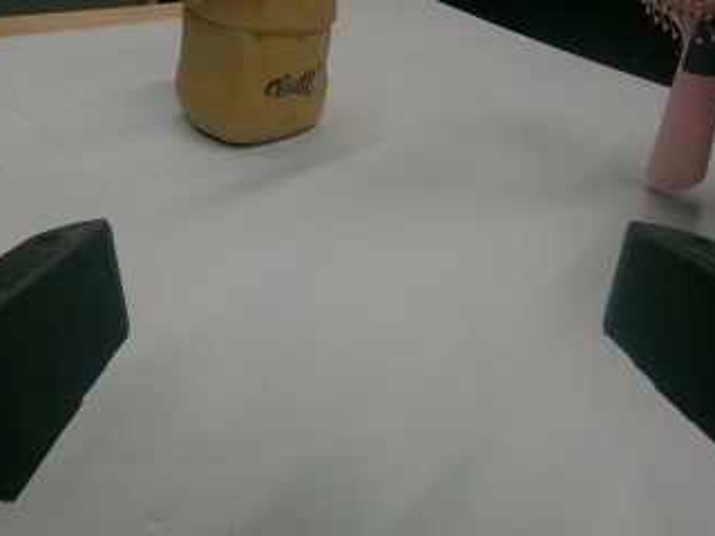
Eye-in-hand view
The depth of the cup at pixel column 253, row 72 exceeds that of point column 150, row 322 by 0.07 meters.
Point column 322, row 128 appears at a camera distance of 0.29 meters.
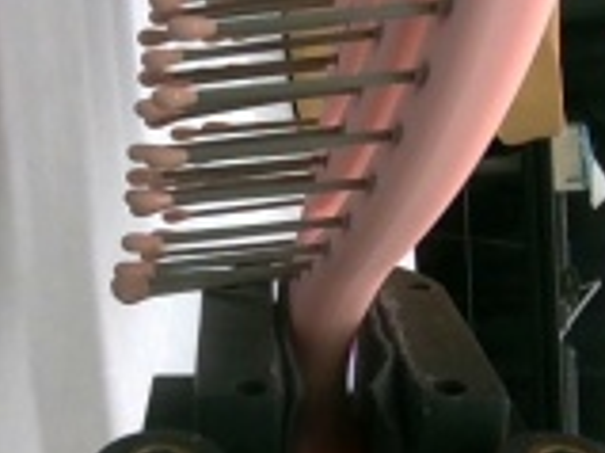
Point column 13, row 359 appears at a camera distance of 0.12 meters.
